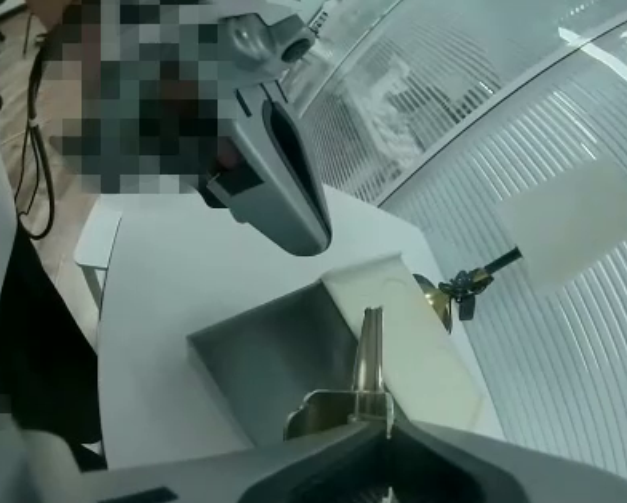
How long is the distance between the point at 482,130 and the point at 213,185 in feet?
2.251

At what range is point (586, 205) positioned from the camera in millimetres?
164

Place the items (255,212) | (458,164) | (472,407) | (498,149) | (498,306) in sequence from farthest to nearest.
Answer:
(458,164) → (498,149) → (498,306) → (472,407) → (255,212)

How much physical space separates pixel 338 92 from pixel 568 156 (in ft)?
4.018

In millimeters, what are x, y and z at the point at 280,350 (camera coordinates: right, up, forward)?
(-36, -95, 232)

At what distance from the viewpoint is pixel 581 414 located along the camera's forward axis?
0.643 feet

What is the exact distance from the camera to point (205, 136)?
0.345 feet

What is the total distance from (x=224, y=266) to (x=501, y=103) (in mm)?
730

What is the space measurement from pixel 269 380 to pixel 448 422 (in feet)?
0.636

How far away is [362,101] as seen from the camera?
1055 mm

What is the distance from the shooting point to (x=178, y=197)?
0.943ft

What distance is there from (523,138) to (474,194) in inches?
7.39

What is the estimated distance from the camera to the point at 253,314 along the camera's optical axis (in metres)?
0.198

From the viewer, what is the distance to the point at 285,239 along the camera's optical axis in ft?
0.472

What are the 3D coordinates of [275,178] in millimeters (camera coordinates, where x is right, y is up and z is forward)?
(-18, 35, 119)

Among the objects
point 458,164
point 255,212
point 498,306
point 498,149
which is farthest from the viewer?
point 458,164

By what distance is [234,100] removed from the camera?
0.351 feet

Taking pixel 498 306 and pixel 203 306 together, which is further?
pixel 498 306

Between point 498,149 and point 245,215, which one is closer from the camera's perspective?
point 245,215

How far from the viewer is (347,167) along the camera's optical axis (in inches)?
40.90

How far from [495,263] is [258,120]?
348 mm

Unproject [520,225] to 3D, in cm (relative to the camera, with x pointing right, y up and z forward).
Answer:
(24.0, 4.3, 22.0)
